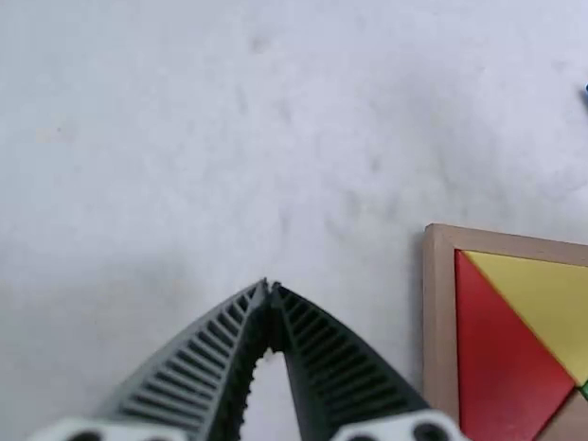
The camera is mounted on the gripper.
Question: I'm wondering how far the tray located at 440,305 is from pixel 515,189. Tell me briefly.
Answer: About 64 millimetres apart.

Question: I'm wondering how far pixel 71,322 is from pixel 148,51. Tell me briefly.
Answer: About 103 millimetres apart.

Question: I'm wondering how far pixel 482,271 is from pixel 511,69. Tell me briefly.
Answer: About 98 millimetres apart.

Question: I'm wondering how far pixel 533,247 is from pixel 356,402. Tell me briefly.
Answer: About 121 millimetres apart.

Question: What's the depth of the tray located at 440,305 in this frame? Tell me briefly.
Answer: Close to 158 millimetres.

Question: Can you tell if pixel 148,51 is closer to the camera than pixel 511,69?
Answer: Yep.

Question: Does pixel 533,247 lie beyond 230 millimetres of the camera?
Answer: Nope.

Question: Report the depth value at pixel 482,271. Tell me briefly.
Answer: It's roughly 163 millimetres from the lens.

